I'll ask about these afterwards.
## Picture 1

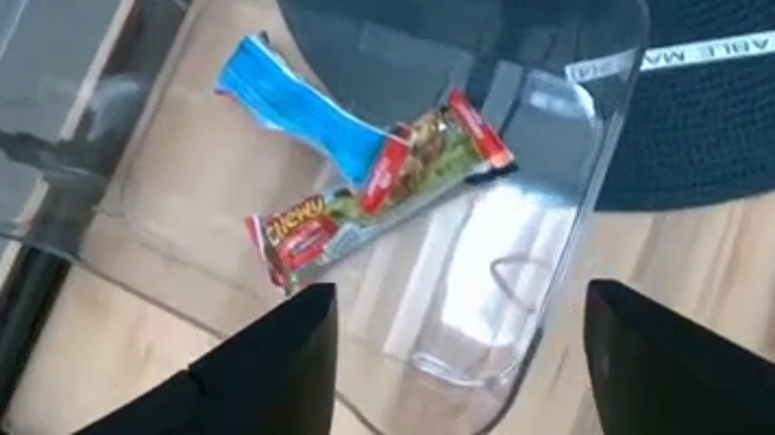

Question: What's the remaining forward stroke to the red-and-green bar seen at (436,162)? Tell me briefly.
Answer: Approx. 200mm.

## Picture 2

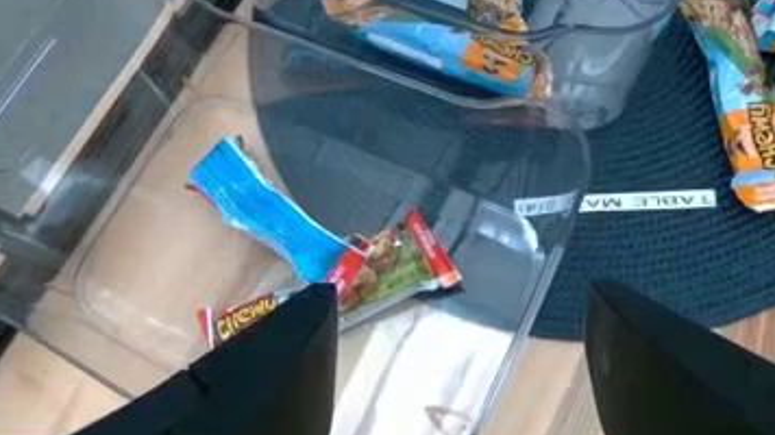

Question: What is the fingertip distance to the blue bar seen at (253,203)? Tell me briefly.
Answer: 256mm.

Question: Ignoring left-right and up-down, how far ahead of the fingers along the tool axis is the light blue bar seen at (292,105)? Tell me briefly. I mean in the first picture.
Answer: Approx. 225mm.

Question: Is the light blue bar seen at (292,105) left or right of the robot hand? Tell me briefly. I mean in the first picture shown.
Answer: The light blue bar seen at (292,105)? left.

